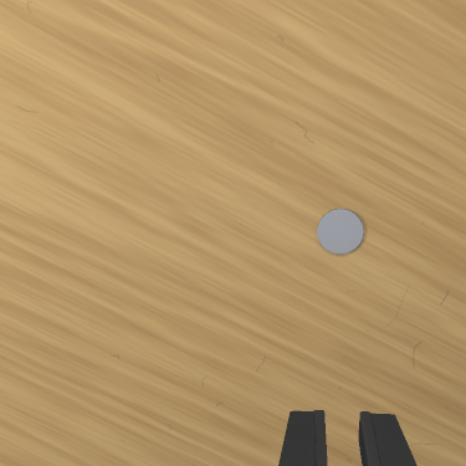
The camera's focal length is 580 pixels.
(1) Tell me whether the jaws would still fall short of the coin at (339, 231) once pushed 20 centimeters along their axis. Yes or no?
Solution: No.
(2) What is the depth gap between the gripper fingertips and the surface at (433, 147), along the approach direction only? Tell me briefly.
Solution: Close to 16 centimeters.
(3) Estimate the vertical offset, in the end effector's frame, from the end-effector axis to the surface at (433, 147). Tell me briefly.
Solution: Move 4 centimeters up.
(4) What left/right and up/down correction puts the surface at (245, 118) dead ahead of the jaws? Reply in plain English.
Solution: 3 centimeters to the left and 5 centimeters up, then it's aligned.
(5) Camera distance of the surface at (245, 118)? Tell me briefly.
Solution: Its depth is about 27 centimeters.
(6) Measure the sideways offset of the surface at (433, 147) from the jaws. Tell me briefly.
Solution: 5 centimeters to the right.
